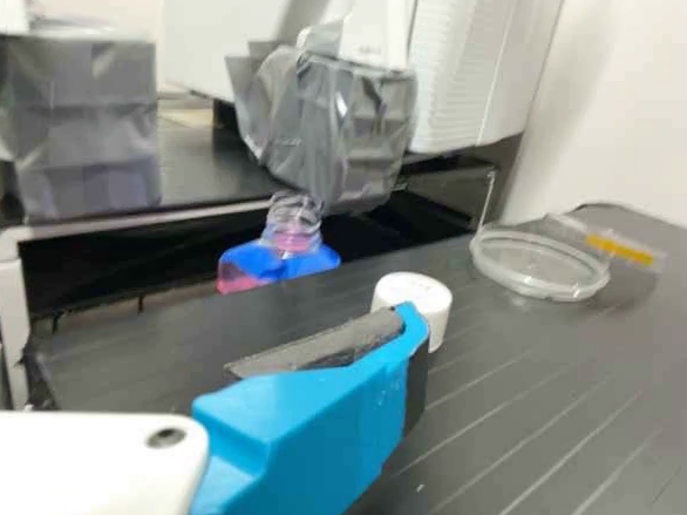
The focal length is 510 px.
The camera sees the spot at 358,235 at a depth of 0.77 m.
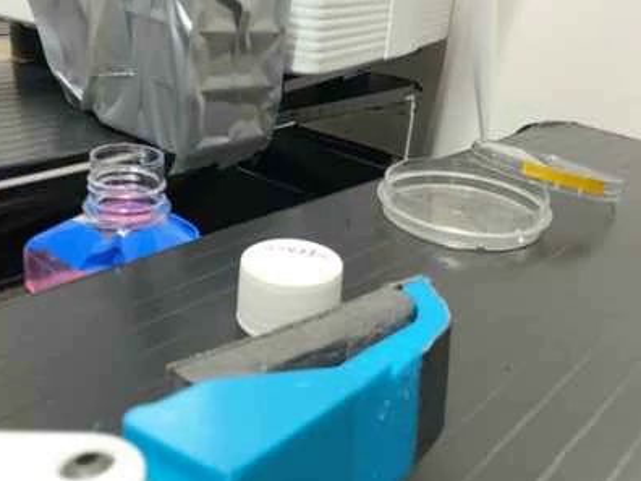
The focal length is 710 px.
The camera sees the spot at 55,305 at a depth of 0.28 m.
